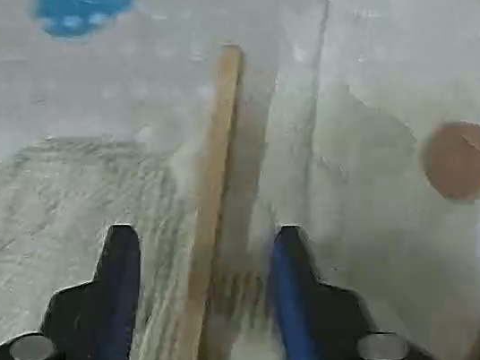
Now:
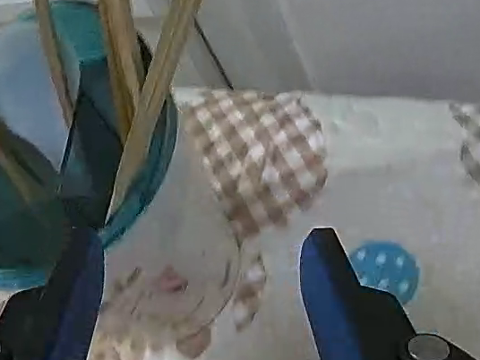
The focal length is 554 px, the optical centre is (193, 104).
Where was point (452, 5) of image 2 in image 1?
out of view
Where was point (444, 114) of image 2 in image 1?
out of view
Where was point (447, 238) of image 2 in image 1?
out of view
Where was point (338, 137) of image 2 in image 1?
out of view
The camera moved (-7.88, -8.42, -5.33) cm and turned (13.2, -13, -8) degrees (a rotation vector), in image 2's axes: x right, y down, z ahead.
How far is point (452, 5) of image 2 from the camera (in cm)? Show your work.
In image 1: out of view, so can't triangulate
Depth ≈ 34.9 cm
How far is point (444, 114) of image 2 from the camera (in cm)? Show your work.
In image 1: out of view, so can't triangulate
Depth ≈ 28.8 cm
